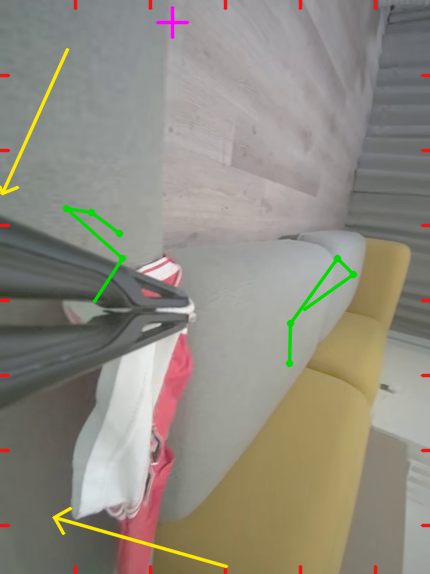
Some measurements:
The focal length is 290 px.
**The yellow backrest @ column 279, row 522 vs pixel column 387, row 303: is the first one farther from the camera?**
no

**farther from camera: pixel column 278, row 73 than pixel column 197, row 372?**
yes

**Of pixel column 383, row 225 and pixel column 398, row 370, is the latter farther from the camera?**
no

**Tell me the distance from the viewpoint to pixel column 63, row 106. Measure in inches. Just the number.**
7

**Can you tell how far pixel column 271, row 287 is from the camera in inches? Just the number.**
27

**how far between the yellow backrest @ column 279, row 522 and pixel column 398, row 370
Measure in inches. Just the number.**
79

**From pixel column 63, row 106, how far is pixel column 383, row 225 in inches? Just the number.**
134

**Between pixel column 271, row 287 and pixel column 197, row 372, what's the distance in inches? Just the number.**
12

